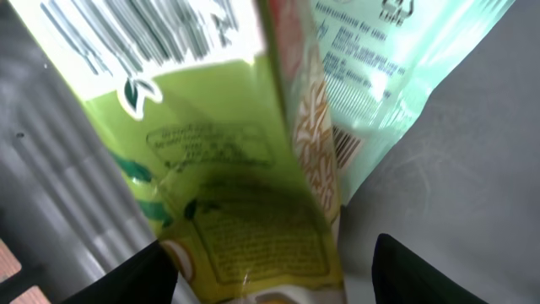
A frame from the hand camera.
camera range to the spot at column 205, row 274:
7 centimetres
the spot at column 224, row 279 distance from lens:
7 centimetres
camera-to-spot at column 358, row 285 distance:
13 centimetres
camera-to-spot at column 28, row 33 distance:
12 centimetres
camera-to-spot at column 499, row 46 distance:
10 centimetres
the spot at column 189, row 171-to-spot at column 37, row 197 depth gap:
8 centimetres
